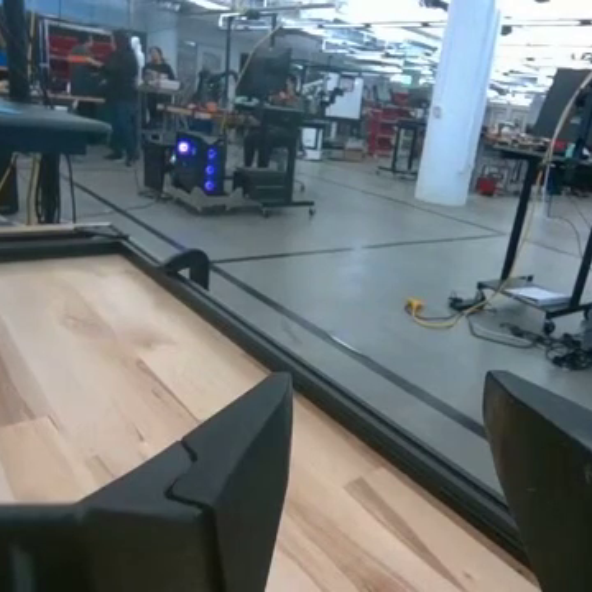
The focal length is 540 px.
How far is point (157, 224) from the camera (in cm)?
437.9
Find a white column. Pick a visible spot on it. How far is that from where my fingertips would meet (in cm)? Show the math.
Where the fingertips would meet: at (388, 389), depth ≈ 10.9 cm
White column: at (469, 41), depth ≈ 502.8 cm
Ahead = object depth - fingertip depth = 502.8 - 10.9 = 491.9 cm
Right of the fingertips ≈ 125.1 cm
Down from the fingertips ≈ -244.6 cm
Straight-line distance = sqrt(ahead^2 + right^2 + down^2) = sqrt(491.9^2 + 125.1^2 + (-244.6)^2) = 563.4 cm
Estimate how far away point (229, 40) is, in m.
5.04
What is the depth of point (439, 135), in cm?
539.2
